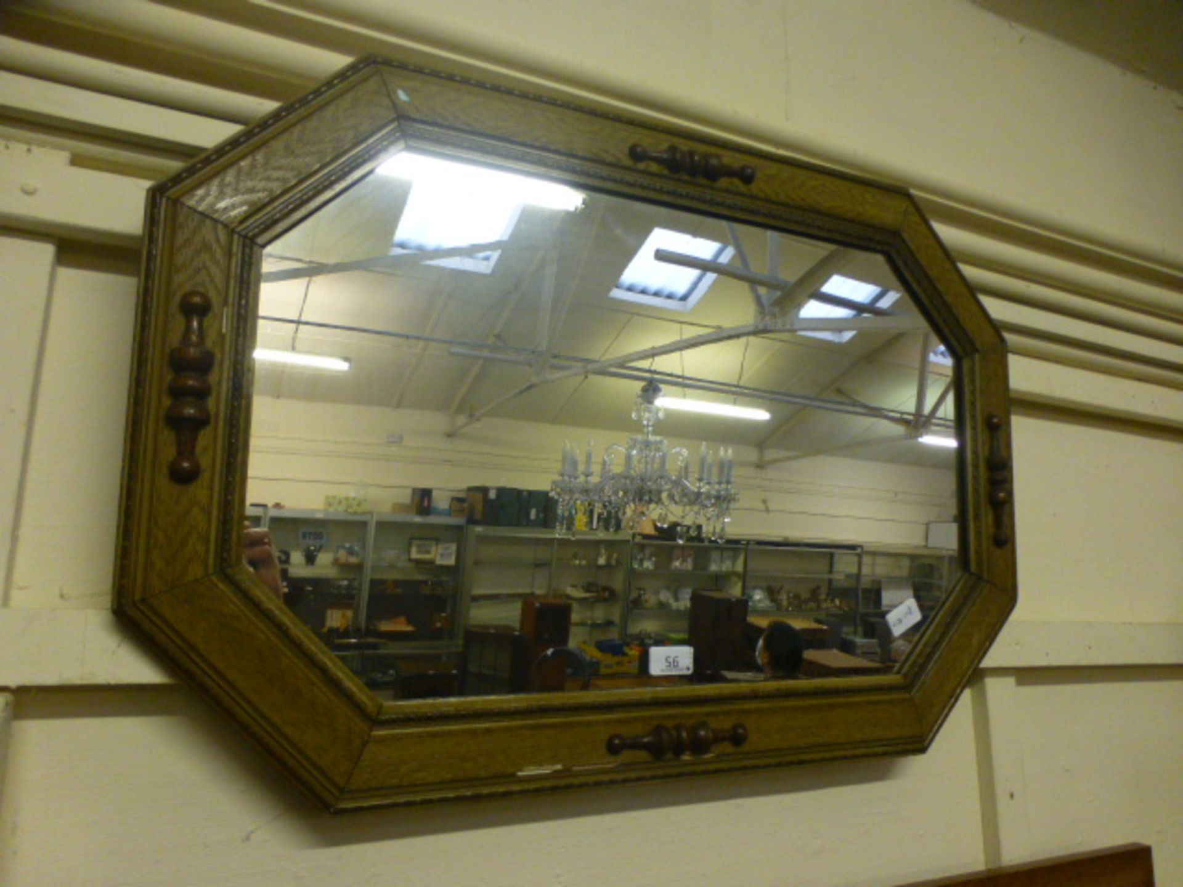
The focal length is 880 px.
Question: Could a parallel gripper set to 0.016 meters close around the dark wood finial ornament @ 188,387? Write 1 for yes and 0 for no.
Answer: 0

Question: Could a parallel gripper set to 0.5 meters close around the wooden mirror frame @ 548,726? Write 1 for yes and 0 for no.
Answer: 0

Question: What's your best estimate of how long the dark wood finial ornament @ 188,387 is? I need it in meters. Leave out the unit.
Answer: 0.138

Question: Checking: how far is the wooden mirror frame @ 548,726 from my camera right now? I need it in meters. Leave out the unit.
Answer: 0.718

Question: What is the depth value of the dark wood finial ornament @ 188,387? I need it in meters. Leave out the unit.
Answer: 0.626

